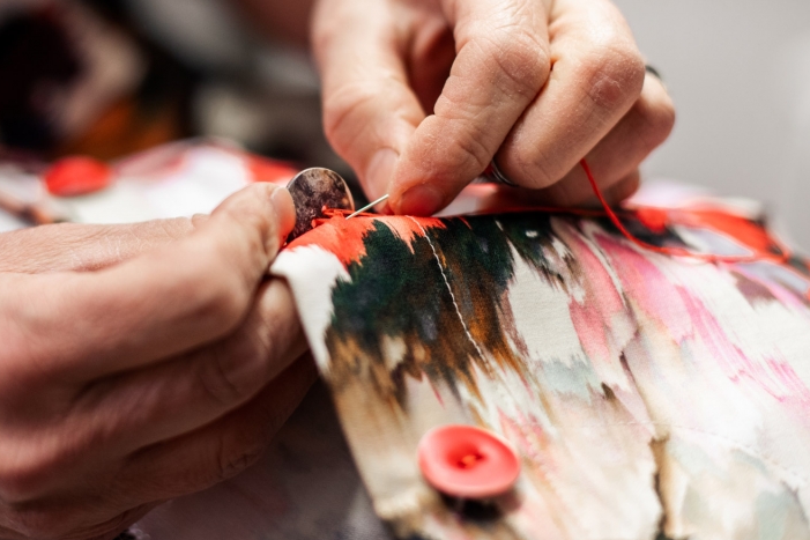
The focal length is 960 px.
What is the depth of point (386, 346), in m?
0.224
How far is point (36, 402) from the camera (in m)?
0.209
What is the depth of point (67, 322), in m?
0.202
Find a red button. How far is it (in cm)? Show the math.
Location: (467, 461)
Edge pixels: (418, 450), (517, 474)
Size in the image = sqrt((517 - 418)^2 + (474 - 450)^2) = 102 px
Actual size ≈ 2.2 cm
Distance = focal length * actual size / size in the image = 960 * 2.2 / 102 = 20.7 cm
